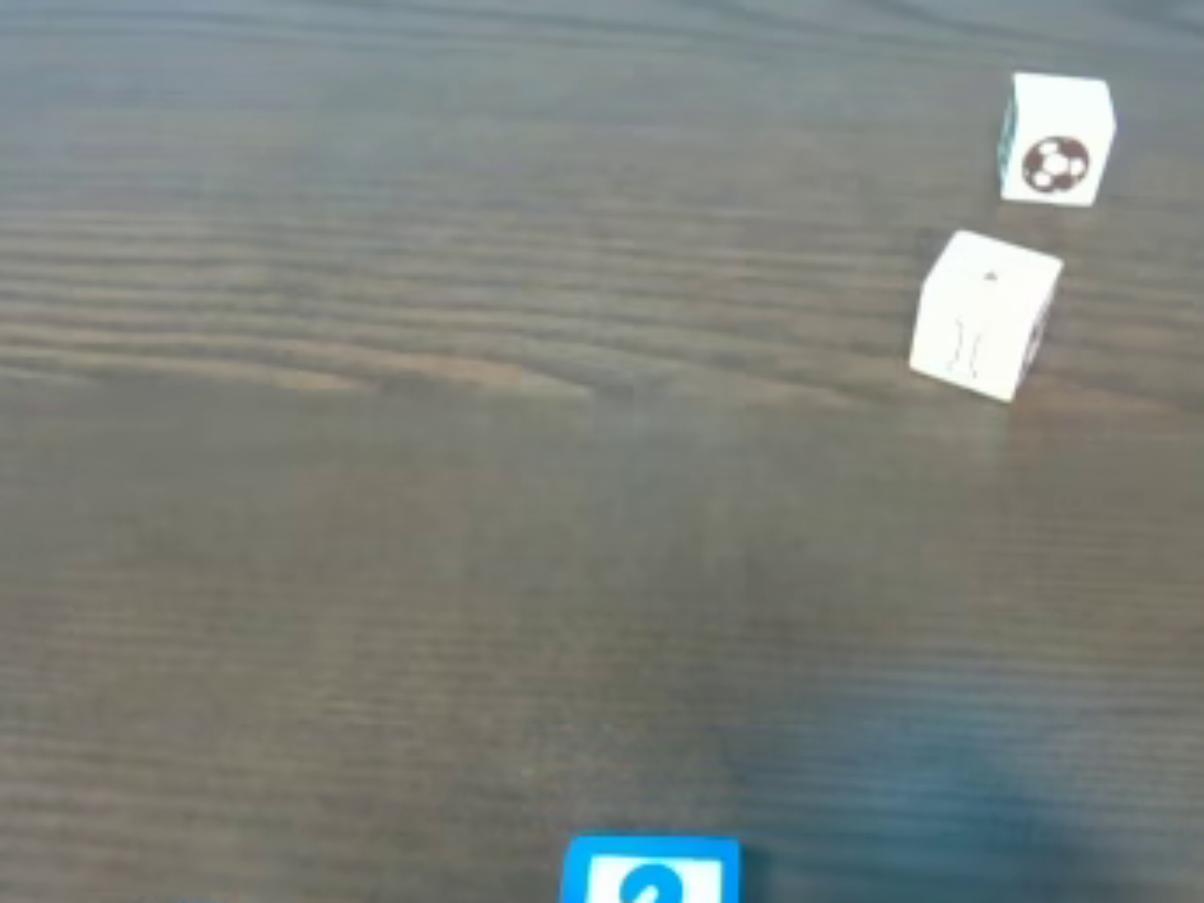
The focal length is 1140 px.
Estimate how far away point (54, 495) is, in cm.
28.2
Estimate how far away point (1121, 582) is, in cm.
27.5
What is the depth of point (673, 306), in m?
0.336
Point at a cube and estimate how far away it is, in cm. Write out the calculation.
Position in the image: (1062, 120)
Edge pixels: (1051, 200), (1062, 78)
Span in the image = sqrt((1062 - 1051)^2 + (200 - 78)^2) = 122 px
Real span: about 3.7 cm
Distance from the camera = focal length * real span / span in the image = 1140 * 3.7 / 122 = 34.6 cm
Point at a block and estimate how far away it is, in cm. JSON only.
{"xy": [649, 883], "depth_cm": 19.0}
